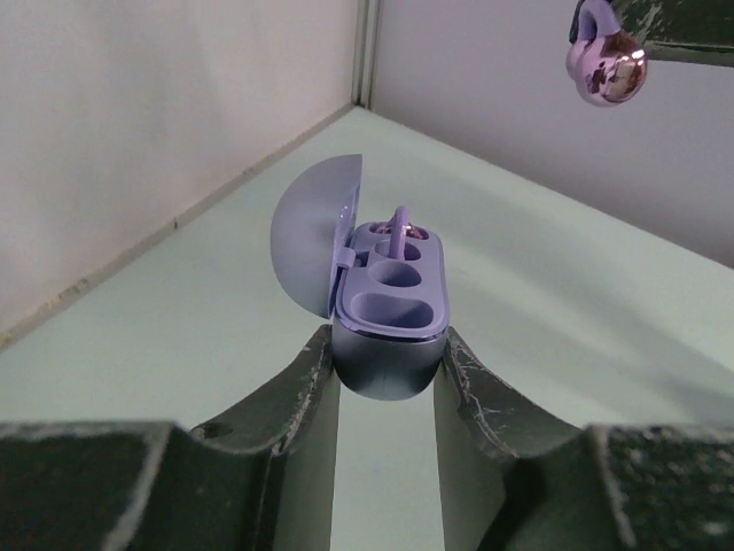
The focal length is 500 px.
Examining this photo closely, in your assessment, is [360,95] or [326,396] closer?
[326,396]

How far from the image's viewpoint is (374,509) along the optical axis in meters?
0.063

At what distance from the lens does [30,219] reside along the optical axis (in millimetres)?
480

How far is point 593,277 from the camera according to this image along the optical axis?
62.5 centimetres

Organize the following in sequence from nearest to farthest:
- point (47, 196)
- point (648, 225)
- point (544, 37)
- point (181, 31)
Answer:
1. point (47, 196)
2. point (181, 31)
3. point (544, 37)
4. point (648, 225)

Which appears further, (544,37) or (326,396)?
(544,37)

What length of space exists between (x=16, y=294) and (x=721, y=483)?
59.8 centimetres

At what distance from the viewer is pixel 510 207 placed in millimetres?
705

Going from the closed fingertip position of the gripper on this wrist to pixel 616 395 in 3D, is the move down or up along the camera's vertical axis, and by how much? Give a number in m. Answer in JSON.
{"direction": "down", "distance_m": 0.109}

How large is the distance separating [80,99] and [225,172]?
0.742 feet

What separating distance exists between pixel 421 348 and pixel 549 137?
0.738 m

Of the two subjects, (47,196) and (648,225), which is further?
(648,225)

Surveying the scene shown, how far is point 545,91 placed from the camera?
0.715 m

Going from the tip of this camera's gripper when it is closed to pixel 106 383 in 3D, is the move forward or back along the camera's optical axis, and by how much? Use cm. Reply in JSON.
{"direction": "forward", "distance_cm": 32.6}

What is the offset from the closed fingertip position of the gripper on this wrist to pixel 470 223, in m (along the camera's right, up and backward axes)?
(0.136, 0.091, -0.525)

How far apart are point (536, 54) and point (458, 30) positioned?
0.125 metres

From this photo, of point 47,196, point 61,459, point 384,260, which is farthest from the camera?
point 47,196

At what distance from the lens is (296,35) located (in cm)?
67.2

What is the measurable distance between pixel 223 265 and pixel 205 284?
0.105 feet

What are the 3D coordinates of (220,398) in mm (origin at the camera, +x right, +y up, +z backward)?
(-137, -116, -474)

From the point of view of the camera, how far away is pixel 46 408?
1.494 ft

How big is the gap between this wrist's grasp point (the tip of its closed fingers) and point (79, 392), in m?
0.427

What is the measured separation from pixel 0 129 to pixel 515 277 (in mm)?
538

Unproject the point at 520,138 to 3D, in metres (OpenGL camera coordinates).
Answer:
(0.248, 0.221, -0.780)

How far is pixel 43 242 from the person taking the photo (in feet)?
1.645

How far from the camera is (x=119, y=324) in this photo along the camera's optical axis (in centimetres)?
52.1

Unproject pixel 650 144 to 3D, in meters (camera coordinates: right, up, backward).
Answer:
(0.406, 0.188, -0.677)
